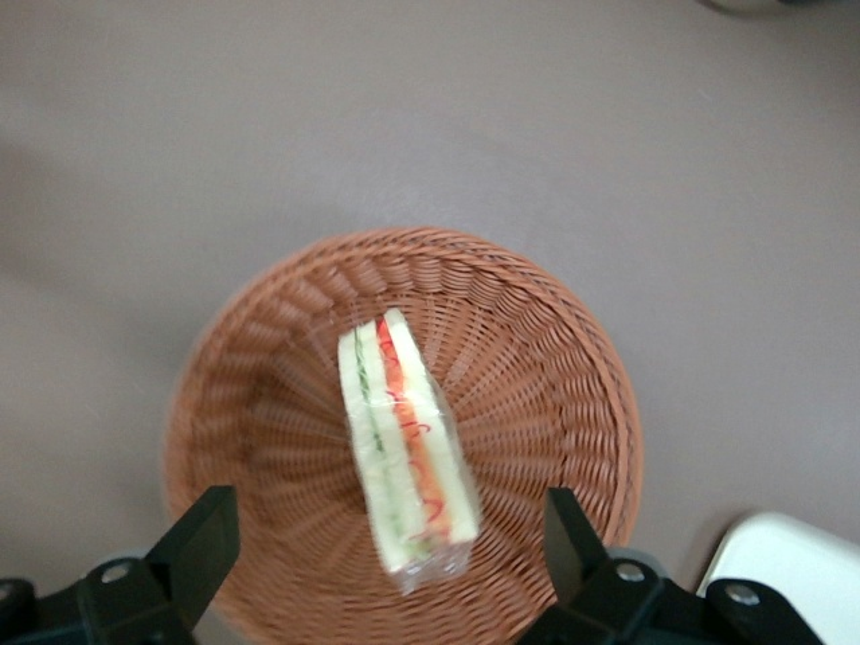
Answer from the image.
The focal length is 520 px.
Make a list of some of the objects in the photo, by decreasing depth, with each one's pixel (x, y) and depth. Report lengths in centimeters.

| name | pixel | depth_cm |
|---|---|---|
| white plastic object | [816, 570] | 39.1 |
| brown wicker basket | [540, 397] | 36.0 |
| wrapped sandwich | [422, 500] | 25.5 |

